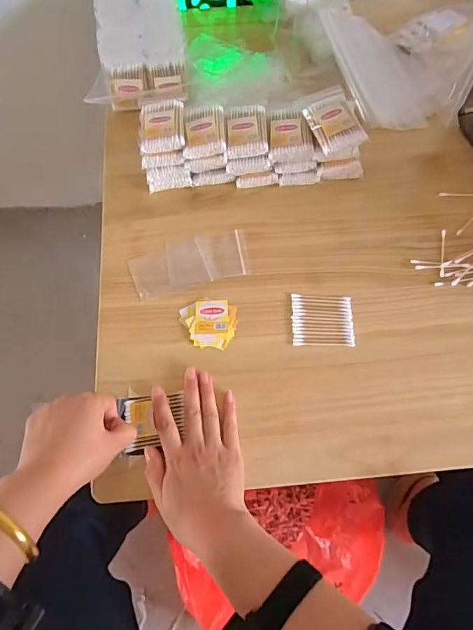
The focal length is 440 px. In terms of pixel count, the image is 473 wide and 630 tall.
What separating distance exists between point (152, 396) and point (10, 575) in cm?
20.8

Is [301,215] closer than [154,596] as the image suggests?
Yes

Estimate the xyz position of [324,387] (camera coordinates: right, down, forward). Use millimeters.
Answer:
(100, 83, 495)

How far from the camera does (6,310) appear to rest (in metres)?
1.11

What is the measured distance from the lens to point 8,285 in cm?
113.5

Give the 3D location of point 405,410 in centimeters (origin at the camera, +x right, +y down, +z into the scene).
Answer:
(18.5, 10.5, 47.7)

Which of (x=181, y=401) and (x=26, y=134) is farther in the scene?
(x=26, y=134)

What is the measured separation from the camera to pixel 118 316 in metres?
0.53

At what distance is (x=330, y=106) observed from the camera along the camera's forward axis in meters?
0.55

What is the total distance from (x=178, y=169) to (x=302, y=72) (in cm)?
25.4

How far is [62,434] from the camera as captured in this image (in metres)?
0.39

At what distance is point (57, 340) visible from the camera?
3.592ft

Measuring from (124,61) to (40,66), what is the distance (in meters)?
1.07

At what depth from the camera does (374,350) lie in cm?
51.1

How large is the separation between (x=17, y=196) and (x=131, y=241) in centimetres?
127.0

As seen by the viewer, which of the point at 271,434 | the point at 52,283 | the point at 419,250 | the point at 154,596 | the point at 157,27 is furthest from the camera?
the point at 52,283

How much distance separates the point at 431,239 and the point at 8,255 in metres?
1.05

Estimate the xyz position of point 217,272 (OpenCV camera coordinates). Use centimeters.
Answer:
(-2.4, -5.5, 55.6)

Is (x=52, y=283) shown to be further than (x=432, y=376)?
Yes

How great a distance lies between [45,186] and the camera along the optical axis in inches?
63.84

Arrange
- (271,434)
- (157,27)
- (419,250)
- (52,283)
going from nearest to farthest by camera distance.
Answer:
1. (271,434)
2. (419,250)
3. (157,27)
4. (52,283)

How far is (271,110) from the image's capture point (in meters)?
0.58

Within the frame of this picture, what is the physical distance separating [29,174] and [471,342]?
1578 mm
